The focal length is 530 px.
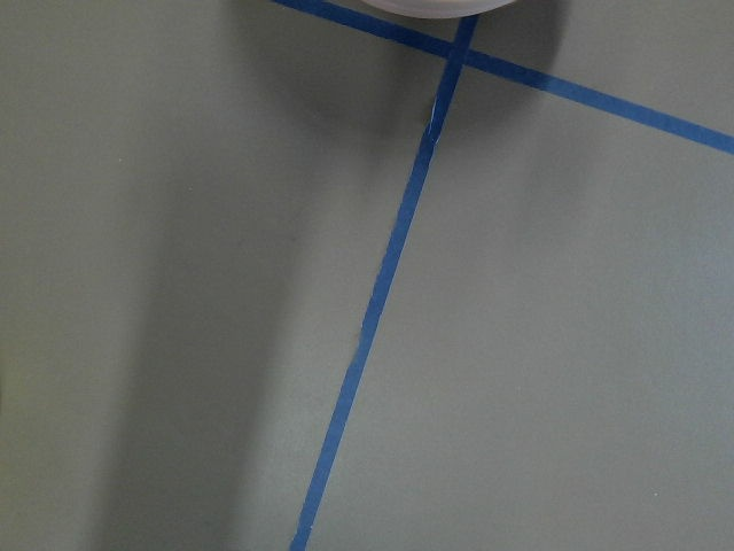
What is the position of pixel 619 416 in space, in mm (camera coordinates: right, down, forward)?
(162, 92, 341)

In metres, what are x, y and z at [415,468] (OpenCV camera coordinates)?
(0.031, 0.126, 0.343)

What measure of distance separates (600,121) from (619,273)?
95 mm

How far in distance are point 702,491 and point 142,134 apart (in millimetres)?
423

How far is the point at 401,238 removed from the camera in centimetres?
33.0

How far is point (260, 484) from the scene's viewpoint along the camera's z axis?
1.124 ft

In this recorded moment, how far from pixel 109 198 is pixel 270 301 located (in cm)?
11.7

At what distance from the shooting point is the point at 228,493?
343 millimetres

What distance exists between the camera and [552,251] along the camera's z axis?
1.086 feet

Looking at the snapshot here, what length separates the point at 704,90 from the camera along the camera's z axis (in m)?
0.323

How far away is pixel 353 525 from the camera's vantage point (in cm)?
34.6

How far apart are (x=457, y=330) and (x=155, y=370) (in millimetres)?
192

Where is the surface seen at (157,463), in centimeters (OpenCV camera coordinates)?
(-13.5, 12.2, 34.0)

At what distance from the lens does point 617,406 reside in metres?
0.340

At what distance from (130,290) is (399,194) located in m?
0.178

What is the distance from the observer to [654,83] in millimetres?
322

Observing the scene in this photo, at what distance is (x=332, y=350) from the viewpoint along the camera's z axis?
0.335 m

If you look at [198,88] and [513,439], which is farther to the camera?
[513,439]

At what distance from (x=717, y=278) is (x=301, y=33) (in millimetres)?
299
